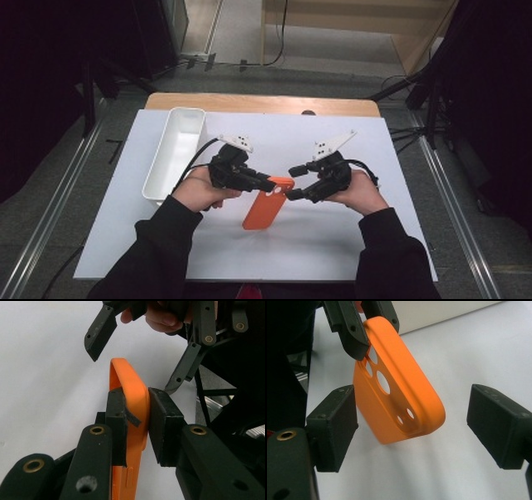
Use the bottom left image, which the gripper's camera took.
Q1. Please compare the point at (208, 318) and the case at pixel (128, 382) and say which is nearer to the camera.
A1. the case at pixel (128, 382)

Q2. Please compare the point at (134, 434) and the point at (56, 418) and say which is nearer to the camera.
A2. the point at (134, 434)

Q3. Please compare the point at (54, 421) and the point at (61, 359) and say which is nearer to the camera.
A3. the point at (54, 421)

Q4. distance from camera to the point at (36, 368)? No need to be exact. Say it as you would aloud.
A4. twenty-five centimetres

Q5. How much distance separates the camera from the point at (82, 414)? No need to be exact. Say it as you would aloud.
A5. twenty-five centimetres

